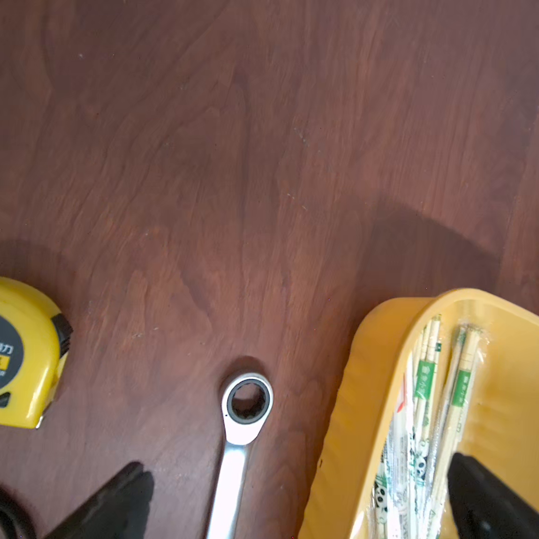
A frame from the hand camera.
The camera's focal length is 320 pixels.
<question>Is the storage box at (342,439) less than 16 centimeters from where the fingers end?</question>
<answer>Yes.</answer>
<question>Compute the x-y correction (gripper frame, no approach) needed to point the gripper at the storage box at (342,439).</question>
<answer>Right: 2.3 centimeters; down: 8.1 centimeters.</answer>
